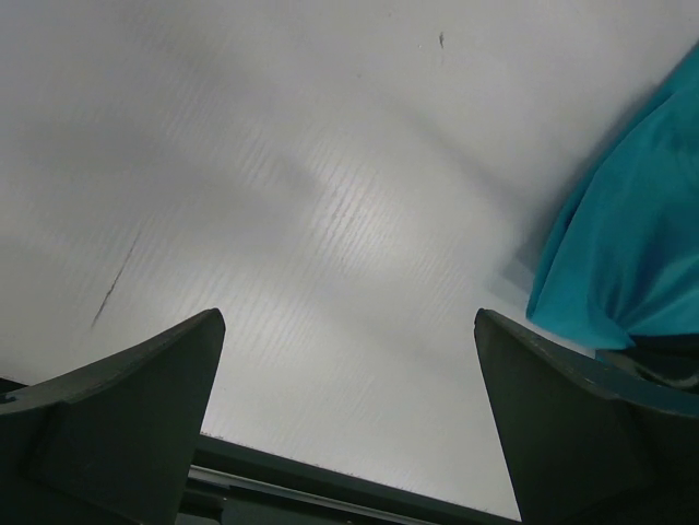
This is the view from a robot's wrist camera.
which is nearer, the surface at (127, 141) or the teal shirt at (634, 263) The surface at (127, 141) sits closer.
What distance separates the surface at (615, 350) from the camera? Roughly 29.8 centimetres from the viewpoint.
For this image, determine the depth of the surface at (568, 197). Its depth is about 28.7 centimetres.
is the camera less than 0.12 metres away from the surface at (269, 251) Nope.
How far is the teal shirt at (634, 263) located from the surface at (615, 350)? They're about 6.6 centimetres apart.
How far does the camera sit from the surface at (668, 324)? Somewhere near 31.0 centimetres.
